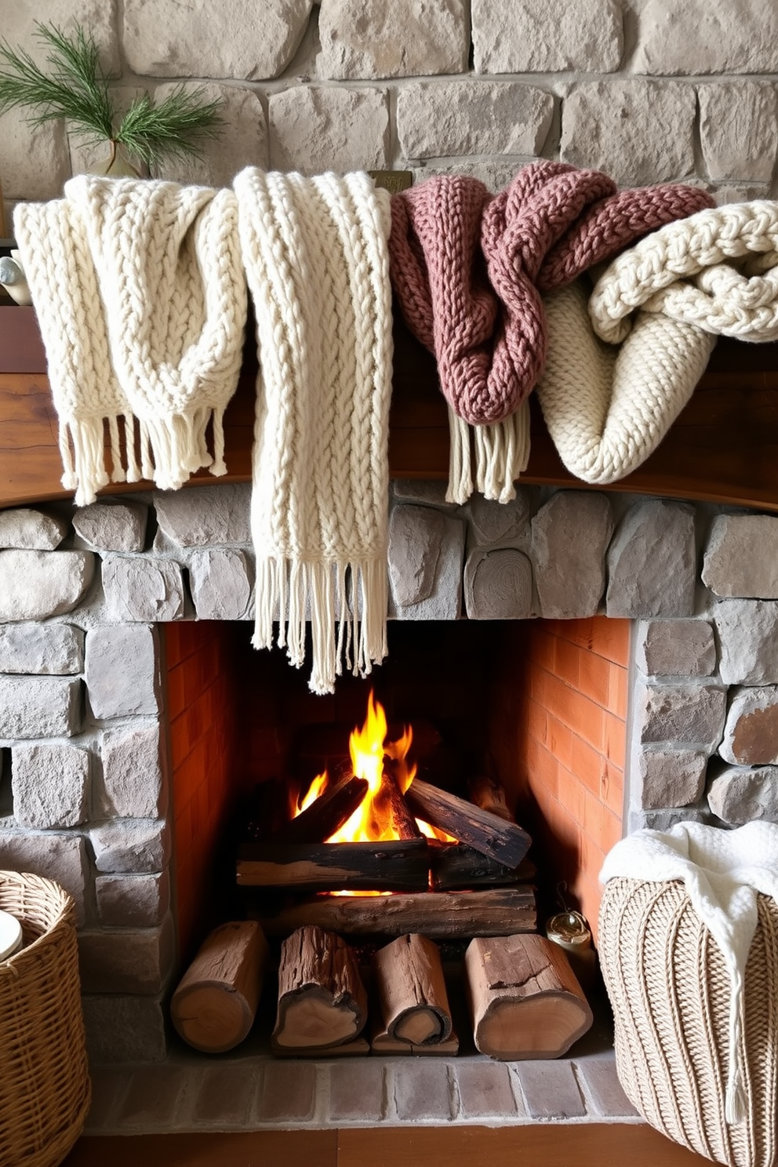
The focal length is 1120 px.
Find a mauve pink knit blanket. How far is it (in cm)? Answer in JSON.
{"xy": [507, 268], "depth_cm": 152.3}
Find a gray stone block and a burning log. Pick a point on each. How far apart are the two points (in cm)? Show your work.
Gray stone block: pixel (473, 118), depth ≈ 187.8 cm
Burning log: pixel (411, 913), depth ≈ 205.5 cm
Difference across the image ≈ 139.0 cm
Depth difference = 205.5 - 187.8 = 17.7 cm
Straight-line distance = sqrt(difference across the image^2 + depth difference^2) = sqrt(139.0^2 + 17.7^2) = 140.1 cm
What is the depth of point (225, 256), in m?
1.519
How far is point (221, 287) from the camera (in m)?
1.515
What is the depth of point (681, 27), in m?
1.872
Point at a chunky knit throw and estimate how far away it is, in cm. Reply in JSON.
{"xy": [318, 414], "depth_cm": 157.3}
